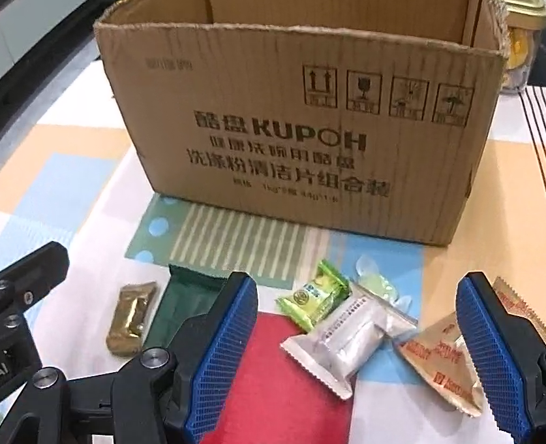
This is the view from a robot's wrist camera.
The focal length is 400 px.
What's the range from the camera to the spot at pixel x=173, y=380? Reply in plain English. In camera coordinates, the spot at pixel x=173, y=380 has a depth of 8.1 cm.
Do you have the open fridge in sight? No.
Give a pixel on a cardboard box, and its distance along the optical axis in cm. x=299, y=105, 19.5 cm
